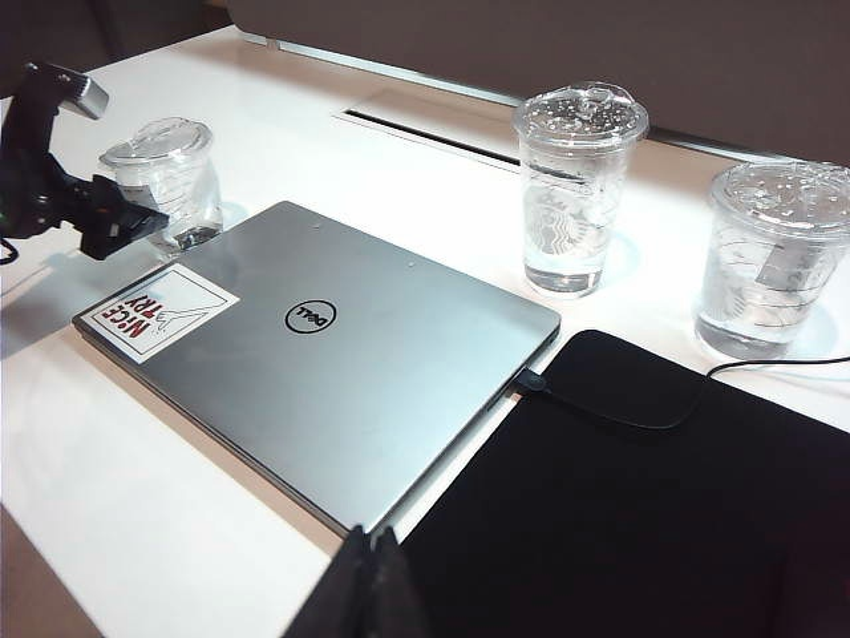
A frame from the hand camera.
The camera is 318 millimeters above the table.
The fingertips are 228 millimeters off the table.
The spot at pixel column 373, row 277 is 20 millimeters above the table.
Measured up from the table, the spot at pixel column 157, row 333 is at 17 millimeters.
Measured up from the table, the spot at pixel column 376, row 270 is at 19 millimeters.
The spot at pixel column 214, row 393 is 16 millimeters above the table.
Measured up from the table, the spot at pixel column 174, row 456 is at 0 millimeters.
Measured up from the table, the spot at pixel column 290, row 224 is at 19 millimeters.
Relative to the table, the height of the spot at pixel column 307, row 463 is 17 millimeters.
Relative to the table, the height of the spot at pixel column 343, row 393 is 18 millimeters.
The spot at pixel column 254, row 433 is 16 millimeters above the table.
